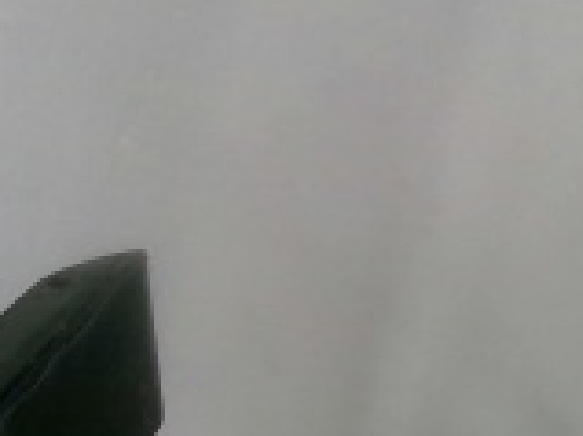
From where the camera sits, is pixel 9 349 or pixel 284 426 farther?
pixel 284 426

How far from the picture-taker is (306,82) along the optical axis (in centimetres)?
24.3

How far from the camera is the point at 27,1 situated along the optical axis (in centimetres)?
24.7

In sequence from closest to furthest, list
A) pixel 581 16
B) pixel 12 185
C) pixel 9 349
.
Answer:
pixel 9 349 < pixel 581 16 < pixel 12 185

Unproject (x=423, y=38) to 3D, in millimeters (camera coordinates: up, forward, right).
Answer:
(54, 238, 40)

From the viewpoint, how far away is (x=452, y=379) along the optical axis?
0.250 meters

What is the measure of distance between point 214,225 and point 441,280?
0.073m

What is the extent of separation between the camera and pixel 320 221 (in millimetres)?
248

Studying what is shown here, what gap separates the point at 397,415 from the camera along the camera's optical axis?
253mm

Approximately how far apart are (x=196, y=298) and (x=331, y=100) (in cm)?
7.5

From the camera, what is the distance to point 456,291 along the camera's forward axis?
24.7 centimetres

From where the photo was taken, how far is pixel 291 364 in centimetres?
25.4

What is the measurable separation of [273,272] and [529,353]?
3.38 inches

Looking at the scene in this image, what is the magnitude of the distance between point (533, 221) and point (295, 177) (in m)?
0.075

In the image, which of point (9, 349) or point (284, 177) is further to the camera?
point (284, 177)

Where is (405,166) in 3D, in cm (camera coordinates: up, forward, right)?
(1.6, 24.4, 3.5)

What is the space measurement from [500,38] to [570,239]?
0.066m

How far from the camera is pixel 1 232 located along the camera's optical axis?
25.7cm

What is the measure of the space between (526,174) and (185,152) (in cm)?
10.5

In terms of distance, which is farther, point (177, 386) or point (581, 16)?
point (177, 386)

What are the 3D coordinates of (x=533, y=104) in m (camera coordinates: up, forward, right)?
(0.035, 0.238, 0.074)

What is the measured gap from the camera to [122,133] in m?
0.250

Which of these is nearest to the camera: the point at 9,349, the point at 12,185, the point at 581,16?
the point at 9,349
